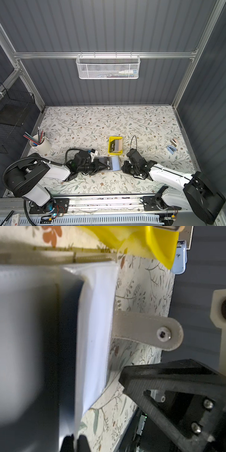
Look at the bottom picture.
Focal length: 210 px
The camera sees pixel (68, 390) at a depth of 4.5 in.
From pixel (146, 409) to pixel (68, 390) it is 3.7 in.
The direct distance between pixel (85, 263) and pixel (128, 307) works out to 4.7 in.
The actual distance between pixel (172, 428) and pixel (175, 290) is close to 20.5 in.
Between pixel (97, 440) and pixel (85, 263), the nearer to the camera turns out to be pixel (85, 263).
